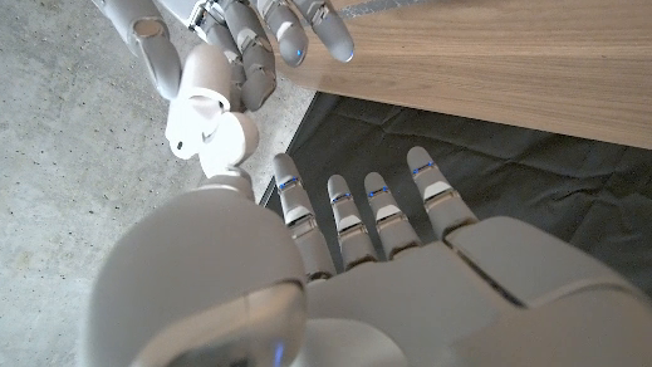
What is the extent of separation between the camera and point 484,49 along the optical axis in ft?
1.06

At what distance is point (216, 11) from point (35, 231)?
0.76 m

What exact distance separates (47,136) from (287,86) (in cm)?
58.1

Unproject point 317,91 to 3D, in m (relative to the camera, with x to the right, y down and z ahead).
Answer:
(-0.026, -0.263, 0.888)

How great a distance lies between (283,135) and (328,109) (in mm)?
187

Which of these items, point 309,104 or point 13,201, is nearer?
point 13,201

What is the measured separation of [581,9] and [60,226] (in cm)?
96.2

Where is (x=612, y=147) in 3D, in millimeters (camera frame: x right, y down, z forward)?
(373, -42, 354)

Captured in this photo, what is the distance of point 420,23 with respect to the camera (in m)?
0.34

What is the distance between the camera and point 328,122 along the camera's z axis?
798 millimetres

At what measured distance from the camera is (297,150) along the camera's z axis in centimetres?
87.9

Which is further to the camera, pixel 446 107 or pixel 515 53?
pixel 446 107

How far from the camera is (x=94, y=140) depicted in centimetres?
66.6

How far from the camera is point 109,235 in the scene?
728 millimetres

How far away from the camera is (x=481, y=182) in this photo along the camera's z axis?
45.9 centimetres

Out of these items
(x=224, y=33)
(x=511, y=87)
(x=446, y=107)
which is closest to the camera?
(x=224, y=33)

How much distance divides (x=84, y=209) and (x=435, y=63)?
0.82 meters

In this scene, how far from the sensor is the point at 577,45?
0.839 feet

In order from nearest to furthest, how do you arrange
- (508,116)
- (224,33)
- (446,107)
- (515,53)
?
1. (224,33)
2. (515,53)
3. (508,116)
4. (446,107)

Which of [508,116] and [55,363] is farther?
[55,363]

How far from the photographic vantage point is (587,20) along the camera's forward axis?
230 mm

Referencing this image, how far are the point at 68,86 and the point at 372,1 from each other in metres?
0.66

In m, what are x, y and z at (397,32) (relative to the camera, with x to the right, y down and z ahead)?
(0.098, -0.188, 0.386)
